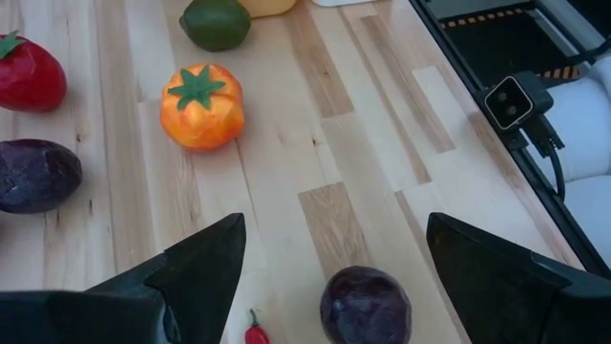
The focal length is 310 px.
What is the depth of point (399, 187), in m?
0.30
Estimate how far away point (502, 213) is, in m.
0.30
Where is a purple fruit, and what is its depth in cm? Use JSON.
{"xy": [366, 306], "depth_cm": 20.3}
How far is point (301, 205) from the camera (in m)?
0.29
